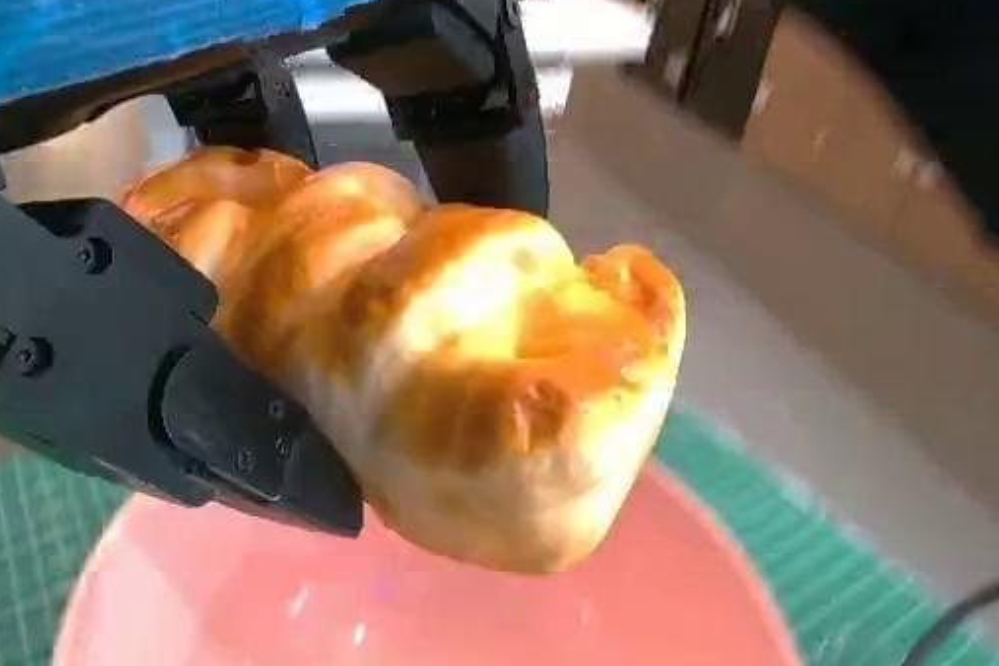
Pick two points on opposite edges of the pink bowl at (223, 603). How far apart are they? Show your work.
Real span ≈ 19.1 cm
Opposite edges: (79, 581), (759, 581)
Apparent span = 759 - 79 = 680 px
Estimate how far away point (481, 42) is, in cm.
13.7
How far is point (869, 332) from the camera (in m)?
1.749
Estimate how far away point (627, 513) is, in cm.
26.9
